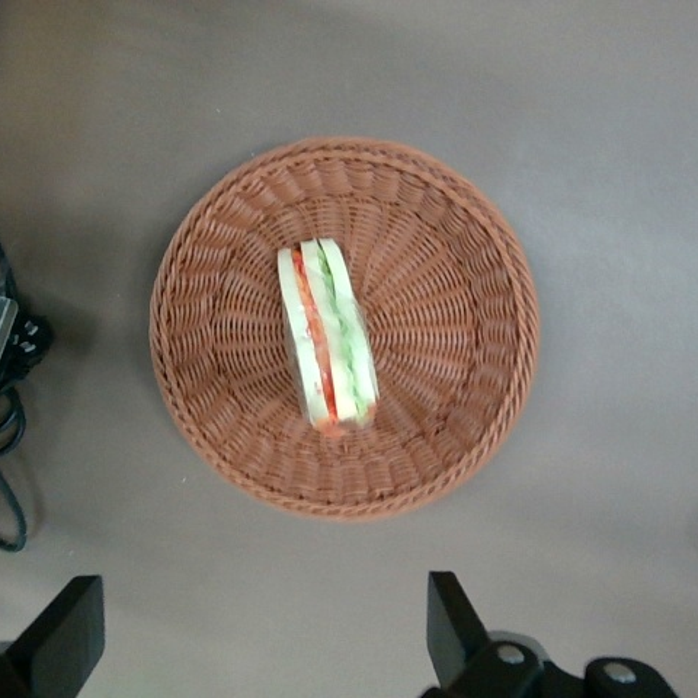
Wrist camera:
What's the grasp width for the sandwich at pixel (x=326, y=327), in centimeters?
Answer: 5.3
